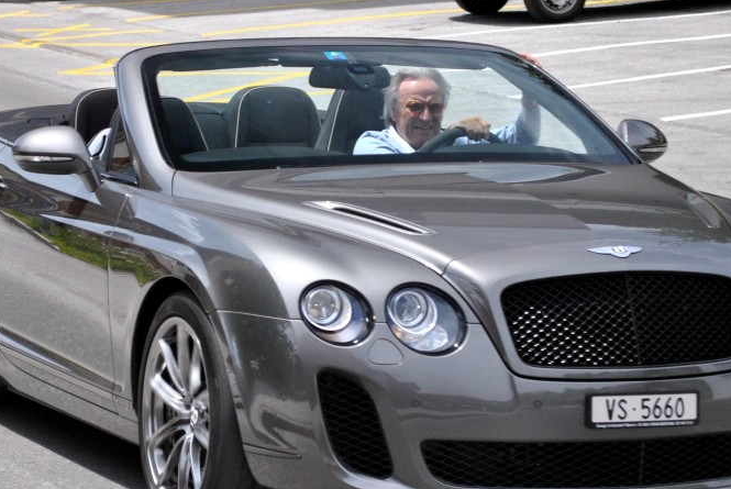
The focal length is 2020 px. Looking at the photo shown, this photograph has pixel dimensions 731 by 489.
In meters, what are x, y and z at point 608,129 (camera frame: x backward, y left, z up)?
(-6.94, -0.83, 0.39)

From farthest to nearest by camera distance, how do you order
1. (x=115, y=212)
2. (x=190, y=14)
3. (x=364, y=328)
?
(x=190, y=14)
(x=115, y=212)
(x=364, y=328)

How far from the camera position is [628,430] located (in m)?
5.28

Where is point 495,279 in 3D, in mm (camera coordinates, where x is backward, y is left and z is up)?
(-5229, -334, -90)

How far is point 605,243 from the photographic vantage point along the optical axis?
5.42 metres

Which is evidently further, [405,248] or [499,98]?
[499,98]

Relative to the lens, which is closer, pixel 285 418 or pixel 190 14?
pixel 285 418

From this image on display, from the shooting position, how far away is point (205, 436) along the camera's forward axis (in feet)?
18.4

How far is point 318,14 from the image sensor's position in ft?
88.9

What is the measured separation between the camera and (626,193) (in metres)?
6.05

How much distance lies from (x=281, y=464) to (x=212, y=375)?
1.10 feet

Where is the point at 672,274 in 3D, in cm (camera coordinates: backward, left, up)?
(-541, -81, -8)

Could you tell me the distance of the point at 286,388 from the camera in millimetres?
5262

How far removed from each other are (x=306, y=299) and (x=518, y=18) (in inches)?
809

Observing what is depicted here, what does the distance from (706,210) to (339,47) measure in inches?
60.9

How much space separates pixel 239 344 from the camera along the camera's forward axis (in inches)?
212

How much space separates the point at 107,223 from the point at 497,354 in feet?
5.06

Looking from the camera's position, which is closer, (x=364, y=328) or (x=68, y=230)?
(x=364, y=328)

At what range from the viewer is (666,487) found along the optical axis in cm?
541

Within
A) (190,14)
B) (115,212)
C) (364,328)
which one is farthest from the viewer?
(190,14)

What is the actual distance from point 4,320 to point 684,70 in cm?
1405

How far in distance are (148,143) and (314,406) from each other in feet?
4.66

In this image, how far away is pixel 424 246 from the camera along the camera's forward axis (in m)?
5.33
